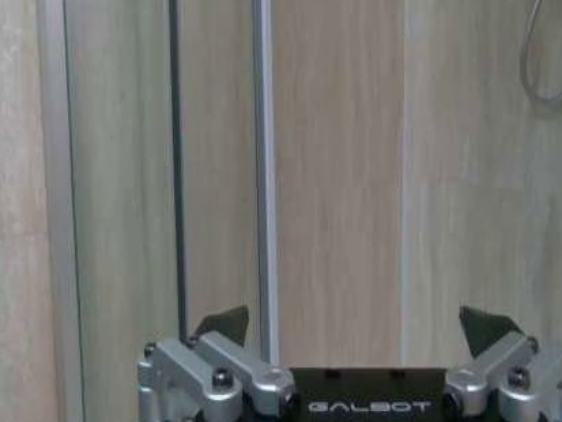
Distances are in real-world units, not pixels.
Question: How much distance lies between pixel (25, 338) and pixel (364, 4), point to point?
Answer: 88.9 centimetres

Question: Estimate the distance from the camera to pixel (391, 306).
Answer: 125.0 centimetres

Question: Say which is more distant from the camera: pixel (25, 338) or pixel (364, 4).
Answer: pixel (364, 4)

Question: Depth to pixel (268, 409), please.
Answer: 13.1 centimetres

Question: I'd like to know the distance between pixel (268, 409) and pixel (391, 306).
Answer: 117.5 centimetres

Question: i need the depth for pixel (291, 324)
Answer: 104.6 centimetres

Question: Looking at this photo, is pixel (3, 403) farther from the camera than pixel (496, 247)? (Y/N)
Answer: N

